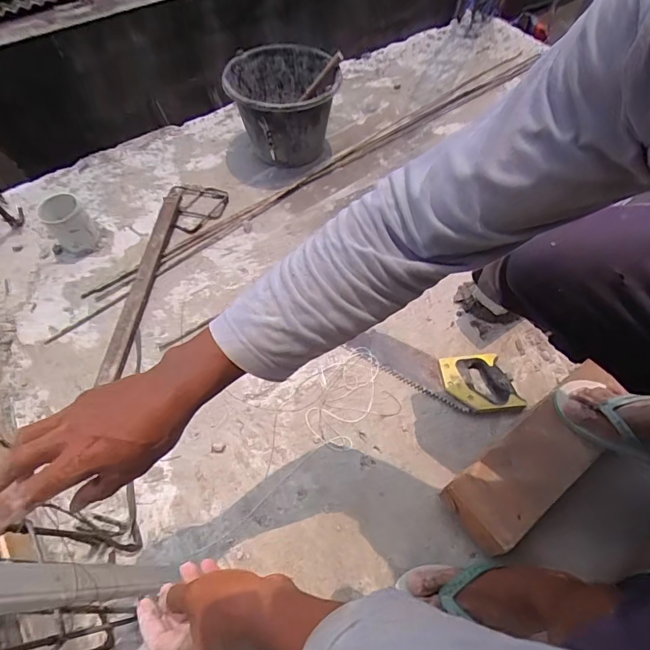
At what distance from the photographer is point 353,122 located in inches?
49.37

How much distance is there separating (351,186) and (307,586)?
87.5 centimetres

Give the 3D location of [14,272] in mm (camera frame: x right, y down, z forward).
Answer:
(-713, -120, 972)

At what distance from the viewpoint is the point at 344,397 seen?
0.804 meters

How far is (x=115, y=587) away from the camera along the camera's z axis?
454 millimetres

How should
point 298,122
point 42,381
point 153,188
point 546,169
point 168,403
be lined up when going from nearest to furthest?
point 546,169 < point 168,403 < point 42,381 < point 298,122 < point 153,188

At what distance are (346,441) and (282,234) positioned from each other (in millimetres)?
509

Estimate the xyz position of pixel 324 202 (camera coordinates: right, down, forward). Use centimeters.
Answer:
(-0.1, -30.1, 104.1)

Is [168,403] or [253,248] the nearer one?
[168,403]

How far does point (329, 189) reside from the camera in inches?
42.79

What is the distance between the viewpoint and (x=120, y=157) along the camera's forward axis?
116.0 cm

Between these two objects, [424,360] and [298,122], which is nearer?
[424,360]

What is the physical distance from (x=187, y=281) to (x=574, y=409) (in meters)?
0.798

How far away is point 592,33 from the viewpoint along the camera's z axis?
0.729ft

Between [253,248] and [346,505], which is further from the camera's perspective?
[253,248]

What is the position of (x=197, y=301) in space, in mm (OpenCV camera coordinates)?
(-276, -51, 915)

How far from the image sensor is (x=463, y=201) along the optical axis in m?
0.291

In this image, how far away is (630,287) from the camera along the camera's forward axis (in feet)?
1.387

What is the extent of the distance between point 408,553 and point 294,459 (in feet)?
0.779

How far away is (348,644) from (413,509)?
1.525ft

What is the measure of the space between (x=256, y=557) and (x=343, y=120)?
1153mm

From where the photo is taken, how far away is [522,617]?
1.879ft

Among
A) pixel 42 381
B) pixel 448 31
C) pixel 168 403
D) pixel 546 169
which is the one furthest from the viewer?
pixel 448 31
